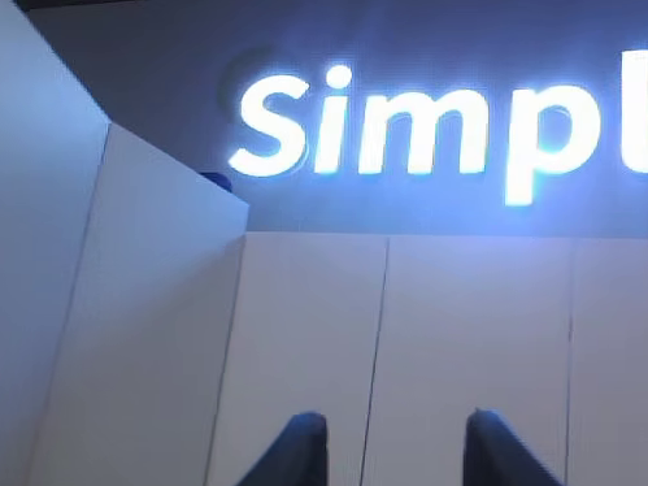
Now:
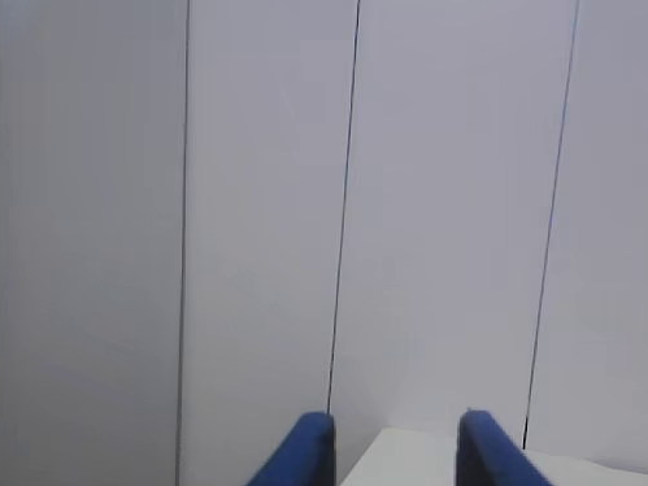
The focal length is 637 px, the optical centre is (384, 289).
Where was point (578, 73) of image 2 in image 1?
[572, 430]
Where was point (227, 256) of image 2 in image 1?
out of view
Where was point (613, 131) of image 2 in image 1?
out of view
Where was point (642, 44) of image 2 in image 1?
[628, 409]
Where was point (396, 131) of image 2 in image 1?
[404, 471]
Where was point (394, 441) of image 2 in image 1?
out of view
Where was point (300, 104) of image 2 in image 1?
hidden
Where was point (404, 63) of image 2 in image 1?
[412, 408]
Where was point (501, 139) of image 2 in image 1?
out of view
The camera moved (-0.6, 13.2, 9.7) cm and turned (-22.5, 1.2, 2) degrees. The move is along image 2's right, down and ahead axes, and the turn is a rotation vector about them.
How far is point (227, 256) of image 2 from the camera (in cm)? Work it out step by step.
Same point in image 1: out of view, so can't triangulate
Depth by eye ≈ 120.6 cm
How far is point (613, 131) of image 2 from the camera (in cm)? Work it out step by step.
Same point in image 1: out of view, so can't triangulate
Depth by eye ≈ 100.9 cm
